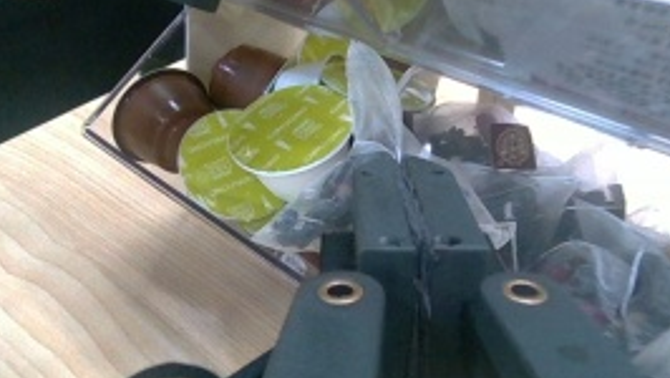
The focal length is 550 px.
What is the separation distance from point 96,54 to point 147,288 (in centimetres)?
88.5

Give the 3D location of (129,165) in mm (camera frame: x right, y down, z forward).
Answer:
(-86, -10, 233)

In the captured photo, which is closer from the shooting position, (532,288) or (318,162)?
(532,288)

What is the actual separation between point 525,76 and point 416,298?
0.111m

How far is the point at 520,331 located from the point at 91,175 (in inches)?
13.52

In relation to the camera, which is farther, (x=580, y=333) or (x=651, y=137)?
(x=651, y=137)

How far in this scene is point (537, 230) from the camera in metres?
0.189

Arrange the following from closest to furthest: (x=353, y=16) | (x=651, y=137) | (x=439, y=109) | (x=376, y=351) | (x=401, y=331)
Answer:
(x=376, y=351)
(x=401, y=331)
(x=651, y=137)
(x=353, y=16)
(x=439, y=109)

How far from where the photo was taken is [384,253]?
8.0 centimetres

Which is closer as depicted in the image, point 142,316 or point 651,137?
point 651,137

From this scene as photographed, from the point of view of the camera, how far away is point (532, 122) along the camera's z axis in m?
0.232

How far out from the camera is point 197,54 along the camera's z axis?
11.17 inches

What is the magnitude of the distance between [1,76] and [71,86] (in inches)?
4.57

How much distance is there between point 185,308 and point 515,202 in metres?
0.168

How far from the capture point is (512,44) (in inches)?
6.23

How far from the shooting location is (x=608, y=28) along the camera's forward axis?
0.126 metres

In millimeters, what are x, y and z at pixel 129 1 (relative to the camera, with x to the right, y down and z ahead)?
(-383, -351, 1021)

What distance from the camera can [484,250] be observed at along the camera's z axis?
0.264 ft

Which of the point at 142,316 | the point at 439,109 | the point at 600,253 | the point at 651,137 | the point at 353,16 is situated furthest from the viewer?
the point at 142,316

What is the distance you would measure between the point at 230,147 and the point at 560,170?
0.435 ft

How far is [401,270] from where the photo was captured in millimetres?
81

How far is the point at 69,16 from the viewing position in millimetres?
972

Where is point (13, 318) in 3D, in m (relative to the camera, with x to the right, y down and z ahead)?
(-0.157, 0.063, 0.273)
